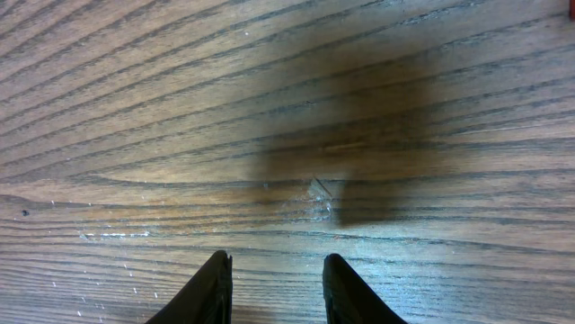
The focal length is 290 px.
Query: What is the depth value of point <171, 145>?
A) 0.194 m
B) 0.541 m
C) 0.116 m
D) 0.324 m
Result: C
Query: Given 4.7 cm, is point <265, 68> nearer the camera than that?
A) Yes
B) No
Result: B
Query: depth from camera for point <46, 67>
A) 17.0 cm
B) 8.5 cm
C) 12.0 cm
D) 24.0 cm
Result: C
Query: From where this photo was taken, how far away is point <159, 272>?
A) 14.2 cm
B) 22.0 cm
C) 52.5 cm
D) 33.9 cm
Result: A
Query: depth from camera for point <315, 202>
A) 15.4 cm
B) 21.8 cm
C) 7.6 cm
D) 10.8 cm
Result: D
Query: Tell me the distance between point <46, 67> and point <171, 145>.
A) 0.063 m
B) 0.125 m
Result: A
